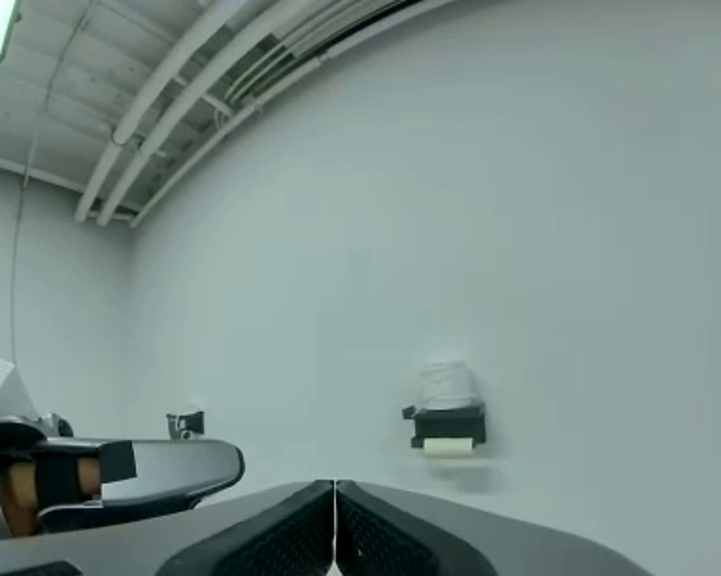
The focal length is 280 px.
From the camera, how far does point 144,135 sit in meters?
1.31

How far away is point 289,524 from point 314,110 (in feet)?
4.43

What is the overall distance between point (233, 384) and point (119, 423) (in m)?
1.41

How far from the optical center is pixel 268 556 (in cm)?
5.5

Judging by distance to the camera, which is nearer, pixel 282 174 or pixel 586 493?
pixel 586 493

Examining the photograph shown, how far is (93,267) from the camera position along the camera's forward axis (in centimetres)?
166.1

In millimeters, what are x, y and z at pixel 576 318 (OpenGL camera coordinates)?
(457, -49, -528)

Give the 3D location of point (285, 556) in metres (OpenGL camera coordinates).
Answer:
(-0.022, -0.080, -0.061)

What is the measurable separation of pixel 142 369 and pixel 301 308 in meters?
1.36

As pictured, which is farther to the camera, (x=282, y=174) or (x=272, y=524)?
(x=282, y=174)

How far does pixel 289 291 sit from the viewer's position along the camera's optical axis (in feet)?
3.07

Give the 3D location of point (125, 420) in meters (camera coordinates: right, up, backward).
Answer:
(-1.677, -0.883, -1.511)

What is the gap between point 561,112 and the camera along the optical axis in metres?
0.64

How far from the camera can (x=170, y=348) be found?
1288 millimetres

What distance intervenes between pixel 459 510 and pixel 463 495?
0.65 metres

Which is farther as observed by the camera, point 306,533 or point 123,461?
point 123,461

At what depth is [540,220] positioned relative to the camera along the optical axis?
24.18 inches

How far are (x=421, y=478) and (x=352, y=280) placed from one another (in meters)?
0.56

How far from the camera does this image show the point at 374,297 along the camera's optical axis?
77.5 cm

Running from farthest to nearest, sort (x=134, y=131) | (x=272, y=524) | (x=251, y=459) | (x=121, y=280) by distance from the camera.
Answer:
(x=121, y=280), (x=134, y=131), (x=251, y=459), (x=272, y=524)

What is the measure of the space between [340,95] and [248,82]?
52.6 cm

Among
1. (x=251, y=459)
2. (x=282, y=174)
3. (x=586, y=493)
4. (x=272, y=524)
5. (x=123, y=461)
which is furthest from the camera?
(x=282, y=174)

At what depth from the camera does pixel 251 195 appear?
1.19m
